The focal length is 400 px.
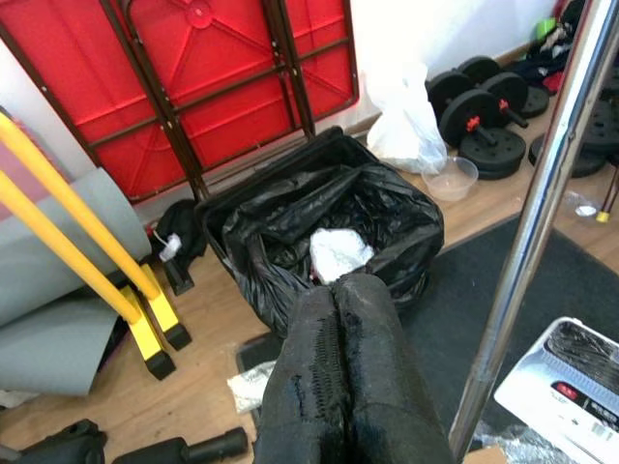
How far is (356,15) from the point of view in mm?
1126

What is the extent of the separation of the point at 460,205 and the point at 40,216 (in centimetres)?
103.6

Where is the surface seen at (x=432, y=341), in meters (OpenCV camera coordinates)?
(0.261, 0.244, 0.867)

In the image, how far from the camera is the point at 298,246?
3.155 feet

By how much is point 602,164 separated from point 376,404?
4.450 ft

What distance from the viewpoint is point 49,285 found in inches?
33.27

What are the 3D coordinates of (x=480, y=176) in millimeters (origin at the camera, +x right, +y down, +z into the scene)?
(501, -170, 1183)

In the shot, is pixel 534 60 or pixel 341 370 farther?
pixel 534 60

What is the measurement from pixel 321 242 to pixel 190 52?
56.3 cm

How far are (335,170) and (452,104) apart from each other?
0.487 m

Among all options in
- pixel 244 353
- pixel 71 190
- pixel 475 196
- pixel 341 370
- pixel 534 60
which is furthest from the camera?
pixel 534 60

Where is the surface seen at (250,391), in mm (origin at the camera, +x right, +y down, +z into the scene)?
(-144, 352, 856)

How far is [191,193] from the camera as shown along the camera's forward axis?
1.202m

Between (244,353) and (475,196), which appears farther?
(475,196)

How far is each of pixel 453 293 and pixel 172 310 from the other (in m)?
0.707

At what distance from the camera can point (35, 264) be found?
0.822 m

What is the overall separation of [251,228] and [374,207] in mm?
307

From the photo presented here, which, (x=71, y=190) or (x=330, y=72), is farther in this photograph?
(x=330, y=72)

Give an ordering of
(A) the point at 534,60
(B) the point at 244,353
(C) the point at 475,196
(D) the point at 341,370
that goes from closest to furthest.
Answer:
1. (D) the point at 341,370
2. (B) the point at 244,353
3. (C) the point at 475,196
4. (A) the point at 534,60

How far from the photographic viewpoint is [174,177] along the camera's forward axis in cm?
110.6

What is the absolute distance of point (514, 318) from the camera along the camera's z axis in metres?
0.245

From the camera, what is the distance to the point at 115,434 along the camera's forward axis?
870 millimetres

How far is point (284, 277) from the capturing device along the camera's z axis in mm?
782
